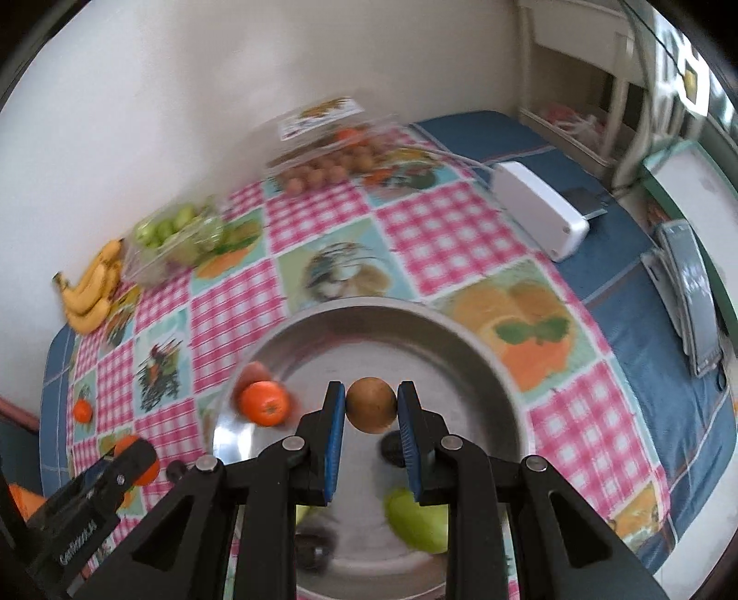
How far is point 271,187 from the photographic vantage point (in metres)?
0.387

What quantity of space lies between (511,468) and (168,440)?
0.318 metres

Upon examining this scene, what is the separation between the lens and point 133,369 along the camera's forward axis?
0.930ft

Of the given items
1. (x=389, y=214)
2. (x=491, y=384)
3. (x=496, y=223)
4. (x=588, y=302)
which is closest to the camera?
(x=491, y=384)

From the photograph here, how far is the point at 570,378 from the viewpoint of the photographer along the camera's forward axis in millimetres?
184

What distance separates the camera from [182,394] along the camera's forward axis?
0.251 metres

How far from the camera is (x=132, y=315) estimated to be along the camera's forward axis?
1.087 ft

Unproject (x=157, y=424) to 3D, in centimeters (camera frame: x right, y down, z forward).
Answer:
(-24.0, 12.2, 23.9)

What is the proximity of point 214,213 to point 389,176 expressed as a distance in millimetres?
229

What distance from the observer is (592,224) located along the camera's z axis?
0.799ft

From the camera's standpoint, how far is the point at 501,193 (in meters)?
0.267

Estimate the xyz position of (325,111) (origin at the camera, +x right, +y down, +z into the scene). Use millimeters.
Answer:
(-56, -269, 297)

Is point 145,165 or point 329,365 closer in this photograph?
point 329,365

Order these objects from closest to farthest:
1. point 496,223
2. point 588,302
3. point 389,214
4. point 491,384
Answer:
1. point 491,384
2. point 588,302
3. point 496,223
4. point 389,214

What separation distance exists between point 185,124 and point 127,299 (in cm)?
30.6

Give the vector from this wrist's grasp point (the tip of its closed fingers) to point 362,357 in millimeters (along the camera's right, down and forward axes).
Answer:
(-6, -4, 101)

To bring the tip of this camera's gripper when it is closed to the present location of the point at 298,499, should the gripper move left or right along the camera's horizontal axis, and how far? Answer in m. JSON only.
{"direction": "left", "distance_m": 0.020}

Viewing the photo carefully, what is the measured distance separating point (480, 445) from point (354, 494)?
0.328 ft

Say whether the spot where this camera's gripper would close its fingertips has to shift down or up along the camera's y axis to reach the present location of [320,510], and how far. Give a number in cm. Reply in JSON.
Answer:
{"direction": "down", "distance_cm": 11.3}

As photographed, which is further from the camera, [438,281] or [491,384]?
[438,281]

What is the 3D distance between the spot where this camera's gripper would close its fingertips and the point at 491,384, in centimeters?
9.6

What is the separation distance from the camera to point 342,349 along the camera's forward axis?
23.5cm

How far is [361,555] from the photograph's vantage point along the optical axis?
0.157 meters

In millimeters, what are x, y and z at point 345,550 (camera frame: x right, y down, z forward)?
(-17, 177, 161)

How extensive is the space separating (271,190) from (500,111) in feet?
1.534

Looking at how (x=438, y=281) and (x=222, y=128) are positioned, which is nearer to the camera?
(x=438, y=281)

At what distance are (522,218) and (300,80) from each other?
0.365 m
